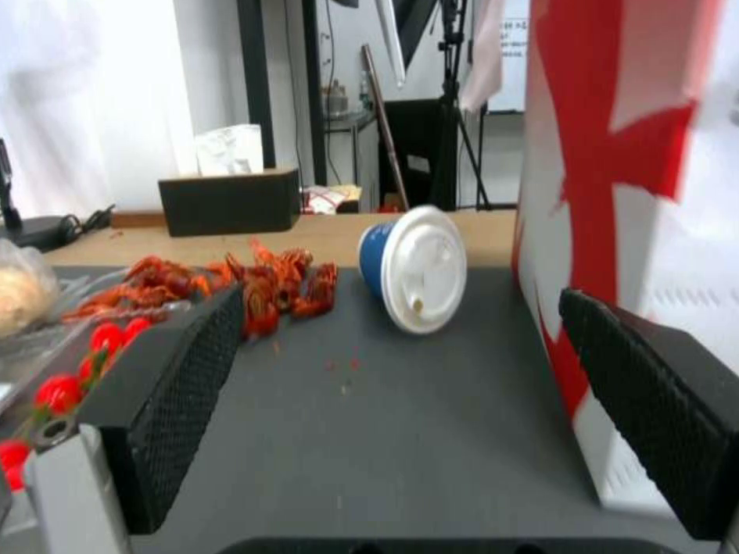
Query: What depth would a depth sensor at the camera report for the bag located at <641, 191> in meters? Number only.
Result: 0.174
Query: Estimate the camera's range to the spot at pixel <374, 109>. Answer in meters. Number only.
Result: 2.469
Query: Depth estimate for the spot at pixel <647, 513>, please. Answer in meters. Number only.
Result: 0.206
